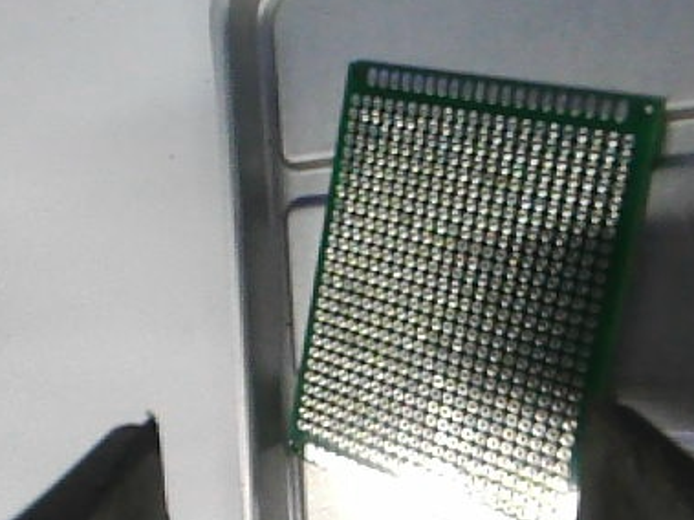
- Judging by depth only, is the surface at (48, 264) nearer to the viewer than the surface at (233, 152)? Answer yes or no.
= no
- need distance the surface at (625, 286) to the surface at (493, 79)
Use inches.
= 1.7
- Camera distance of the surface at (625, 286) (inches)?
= 5.8
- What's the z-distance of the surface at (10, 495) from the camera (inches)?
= 9.5
